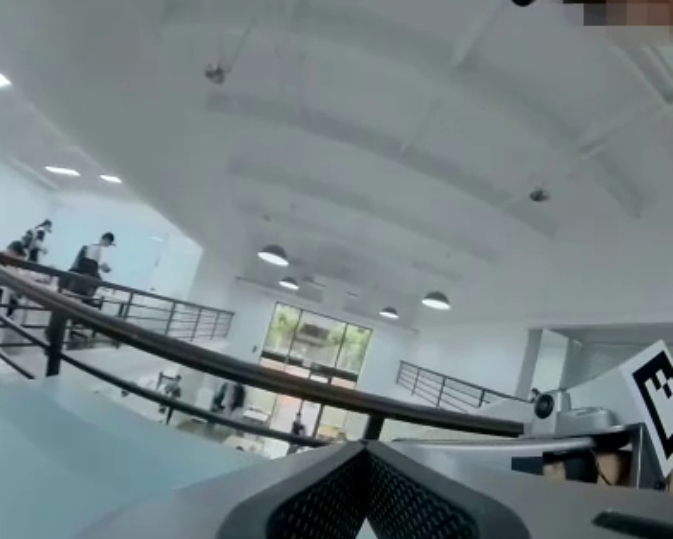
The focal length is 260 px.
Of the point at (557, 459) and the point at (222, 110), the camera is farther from the point at (222, 110).
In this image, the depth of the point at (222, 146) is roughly 4.29 m.
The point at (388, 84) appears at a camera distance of 2.59 m.
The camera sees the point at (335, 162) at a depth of 4.06 m.
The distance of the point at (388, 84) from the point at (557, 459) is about 3.32 m.
